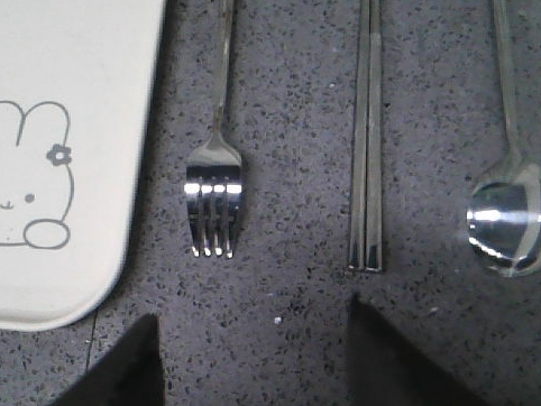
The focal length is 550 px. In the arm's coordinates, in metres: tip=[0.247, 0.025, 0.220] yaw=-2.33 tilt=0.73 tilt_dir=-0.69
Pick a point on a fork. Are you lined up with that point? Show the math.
Fork: pixel (214, 186)
Where the gripper would land if lowered vertically: (277, 378)
Error right in the picture ≈ -0.023 m
Error up in the picture ≈ 0.076 m
Picture right, in the arm's axes = (cos(yaw), sin(yaw)) = (cos(-2.33), sin(-2.33)) = (-0.688, -0.725)
Picture up, in the arm's axes = (-sin(yaw), cos(yaw)) = (0.725, -0.688)
Move = error right * picture right + error up * picture up = -0.023 * (-0.688, -0.725) + 0.076 * (0.725, -0.688) = (0.071, -0.036) m
Target = tip + move = (0.247, 0.025) + (0.071, -0.036) = (0.318, -0.011) m
Distance to move = sqrt(0.071^2 + (-0.036)^2) = 0.080 m
Lined up (within 0.02 m)? 0.080 >= 0.02, so no
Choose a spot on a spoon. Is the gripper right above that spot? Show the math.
Spoon: pixel (513, 212)
Where the gripper would land if lowered vertically: (277, 378)
Error right in the picture ≈ 0.100 m
Error up in the picture ≈ 0.063 m
Picture right, in the arm's axes = (cos(yaw), sin(yaw)) = (cos(-2.33), sin(-2.33)) = (-0.688, -0.725)
Picture up, in the arm's axes = (-sin(yaw), cos(yaw)) = (0.725, -0.688)
Move = error right * picture right + error up * picture up = 0.100 * (-0.688, -0.725) + 0.063 * (0.725, -0.688) = (-0.023, -0.116) m
Target = tip + move = (0.247, 0.025) + (-0.023, -0.116) = (0.224, -0.091) m
Distance to move = sqrt((-0.023)^2 + (-0.116)^2) = 0.118 m
Lined up (within 0.02 m)? 0.118 >= 0.02, so no
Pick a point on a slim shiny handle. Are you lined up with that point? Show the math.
Slim shiny handle: pixel (221, 20)
Where the gripper would land if lowered vertically: (277, 378)
Error right in the picture ≈ -0.020 m
Error up in the picture ≈ 0.168 m
Picture right, in the arm's axes = (cos(yaw), sin(yaw)) = (cos(-2.33), sin(-2.33)) = (-0.688, -0.725)
Picture up, in the arm's axes = (-sin(yaw), cos(yaw)) = (0.725, -0.688)
Move = error right * picture right + error up * picture up = -0.020 * (-0.688, -0.725) + 0.168 * (0.725, -0.688) = (0.136, -0.101) m
Target = tip + move = (0.247, 0.025) + (0.136, -0.101) = (0.383, -0.076) m
Distance to move = sqrt(0.136^2 + (-0.101)^2) = 0.169 m
Lined up (within 0.02 m)? 0.169 >= 0.02, so no
